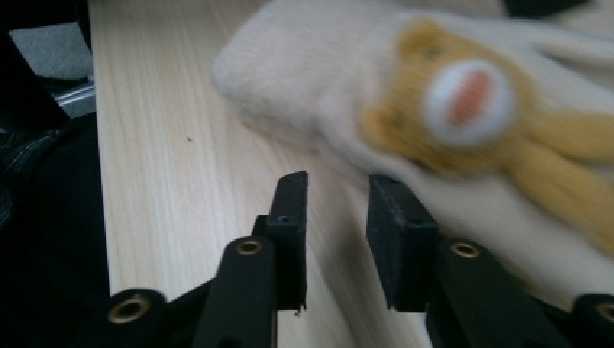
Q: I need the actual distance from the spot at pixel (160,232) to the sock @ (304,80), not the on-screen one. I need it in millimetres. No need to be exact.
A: 90 mm.
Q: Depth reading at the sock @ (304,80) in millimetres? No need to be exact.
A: 128 mm.
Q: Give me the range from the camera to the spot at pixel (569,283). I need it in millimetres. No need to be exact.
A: 73 mm.
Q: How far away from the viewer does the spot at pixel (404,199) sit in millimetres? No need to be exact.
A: 78 mm.
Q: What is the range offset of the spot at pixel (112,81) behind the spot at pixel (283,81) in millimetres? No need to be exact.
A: 51 mm.
